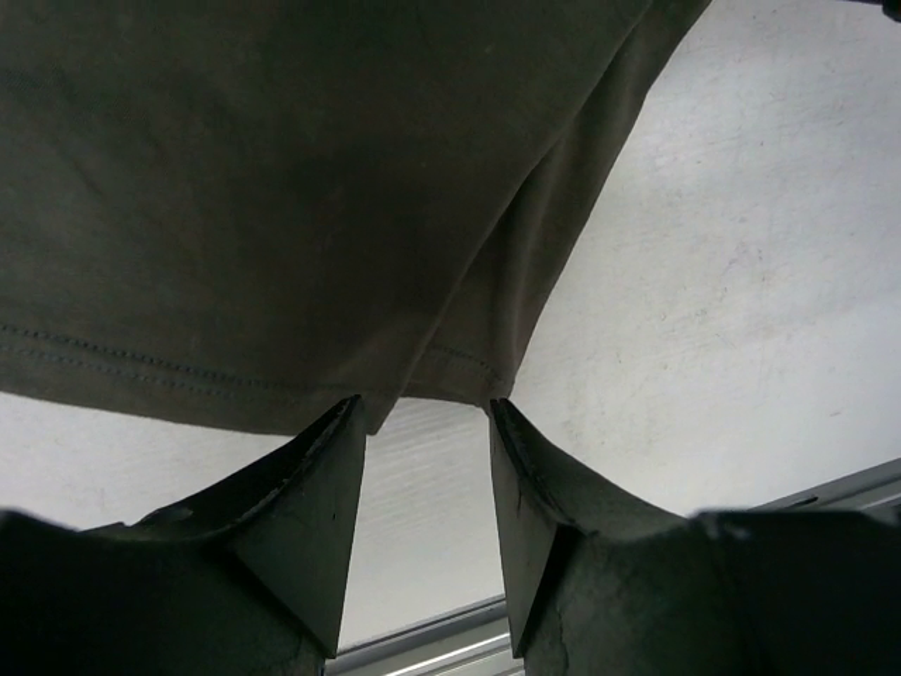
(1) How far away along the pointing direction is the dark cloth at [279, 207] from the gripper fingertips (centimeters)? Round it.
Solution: 5
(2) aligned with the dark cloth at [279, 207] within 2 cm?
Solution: no
